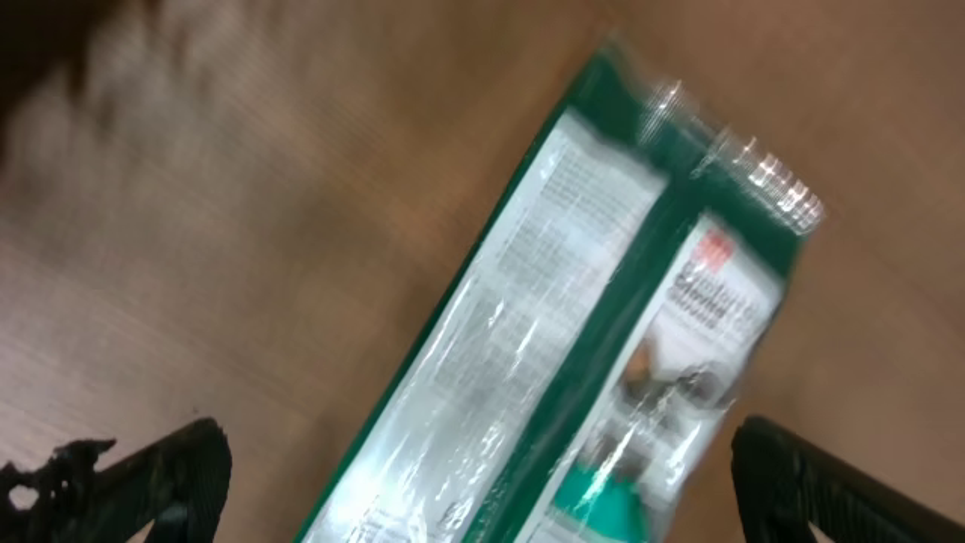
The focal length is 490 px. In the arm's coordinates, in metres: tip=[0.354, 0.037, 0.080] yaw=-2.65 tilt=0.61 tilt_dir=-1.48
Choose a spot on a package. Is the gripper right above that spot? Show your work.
Package: pixel (523, 424)
Going straight down, the gripper lands at: (422, 392)
Error right in the picture ≈ 0.039 m
Error up in the picture ≈ -0.013 m
Picture right, in the arm's axes = (cos(yaw), sin(yaw)) = (cos(-2.65), sin(-2.65)) = (-0.882, -0.472)
Picture up, in the arm's axes = (-sin(yaw), cos(yaw)) = (0.472, -0.882)
Move = error right * picture right + error up * picture up = 0.039 * (-0.882, -0.472) + (-0.013) * (0.472, -0.882) = (-0.041, -0.007) m
New position = tip + move = (0.354, 0.037) + (-0.041, -0.007) = (0.313, 0.030) m
Distance to move = sqrt((-0.041)^2 + (-0.007)^2) = 0.042 m
Lined up (within 0.02 m)? 0.042 >= 0.02, so no
